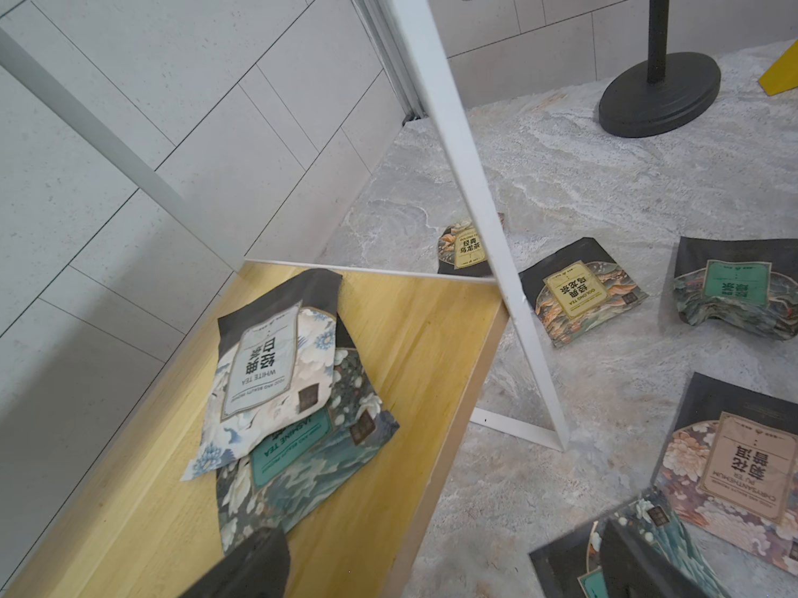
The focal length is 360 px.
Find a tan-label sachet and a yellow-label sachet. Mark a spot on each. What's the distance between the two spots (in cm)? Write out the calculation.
Tan-label sachet: pixel (752, 473), depth ≈ 20.3 cm
Yellow-label sachet: pixel (579, 292), depth ≈ 30.4 cm
Gap across the image ≈ 12.2 cm
Depth gap = 30.4 − 20.3 = 10.1 cm
Distance = √(gap across the image² + depth gap²) = √(12.2² + 10.1²) = 15.8 cm
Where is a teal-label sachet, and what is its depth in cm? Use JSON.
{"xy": [298, 446], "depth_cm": 12.9}
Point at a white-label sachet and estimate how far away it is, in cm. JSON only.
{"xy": [265, 361], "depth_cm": 15.7}
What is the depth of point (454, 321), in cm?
13.5
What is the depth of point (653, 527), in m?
0.208
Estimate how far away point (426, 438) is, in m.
0.115
